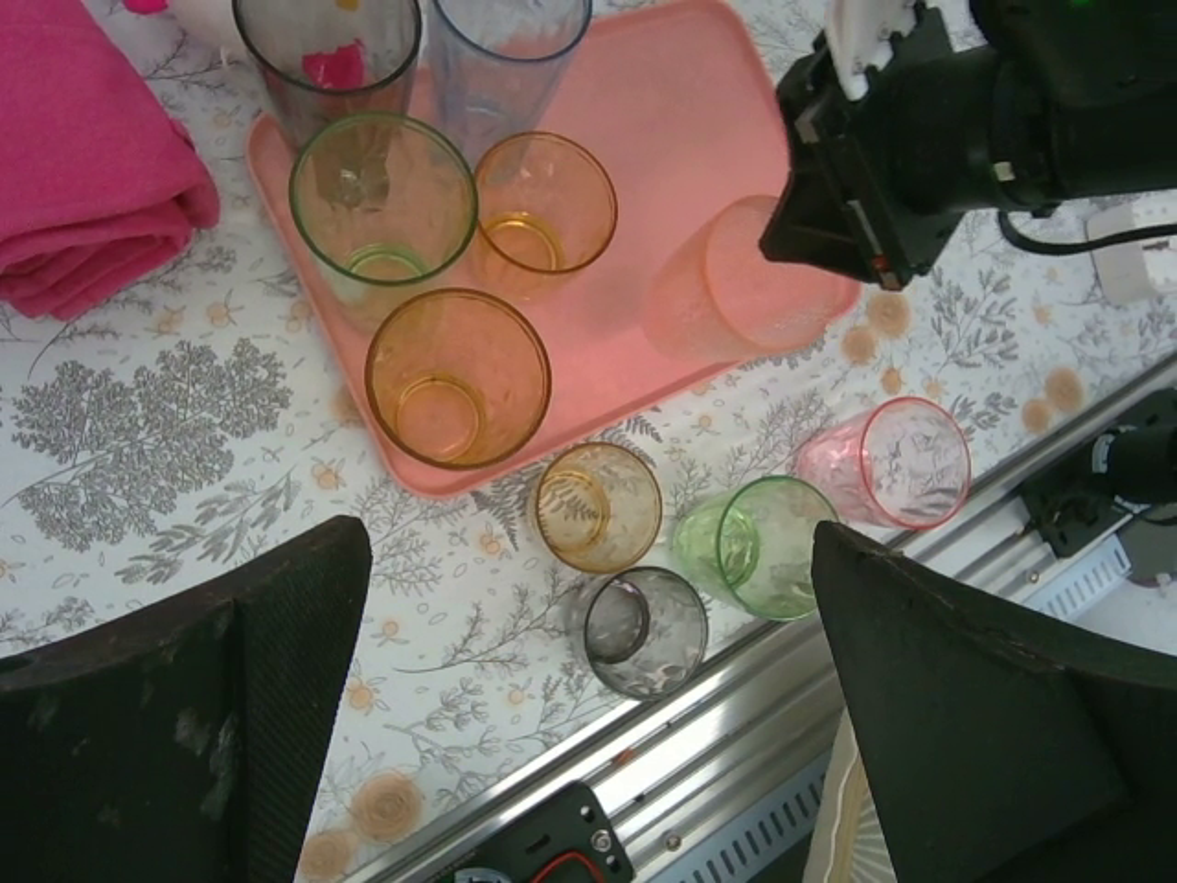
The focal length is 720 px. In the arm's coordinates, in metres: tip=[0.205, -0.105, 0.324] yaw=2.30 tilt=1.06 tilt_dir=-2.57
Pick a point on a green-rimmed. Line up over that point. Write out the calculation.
Green-rimmed: pixel (745, 543)
Going straight down, the gripper lands at: (458, 552)
Error right in the image ≈ 0.193 m
Error up in the image ≈ 0.007 m
Image right, in the arm's axes = (cos(yaw), sin(yaw)) = (cos(2.30), sin(2.30)) = (-0.666, 0.746)
Image up, in the arm's axes = (-sin(yaw), cos(yaw)) = (-0.746, -0.666)
Move = error right × image right + error up × image up = 0.193 × (-0.666, 0.746) + 0.007 × (-0.746, -0.666) = (-0.134, 0.139) m
New position = tip + move = (0.205, -0.105) + (-0.134, 0.139) = (0.071, 0.034) m
Distance to move = √((-0.134)² + 0.139²) = 0.193 m
Lined up already (within 0.02 m)? 0.193 ≥ 0.02, so no
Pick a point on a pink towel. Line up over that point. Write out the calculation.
Pink towel: pixel (107, 188)
Going straight down, the gripper lands at: (458, 552)
Error right in the image ≈ -0.188 m
Error up in the image ≈ 0.179 m
Image right, in the arm's axes = (cos(yaw), sin(yaw)) = (cos(2.30), sin(2.30)) = (-0.666, 0.746)
Image up, in the arm's axes = (-sin(yaw), cos(yaw)) = (-0.746, -0.666)
Move = error right × image right + error up × image up = -0.188 × (-0.666, 0.746) + 0.179 × (-0.746, -0.666) = (-0.008, -0.259) m
New position = tip + move = (0.205, -0.105) + (-0.008, -0.259) = (0.197, -0.364) m
Distance to move = √((-0.008)² + (-0.259)²) = 0.259 m
Lined up already (within 0.02 m)? 0.259 ≥ 0.02, so no
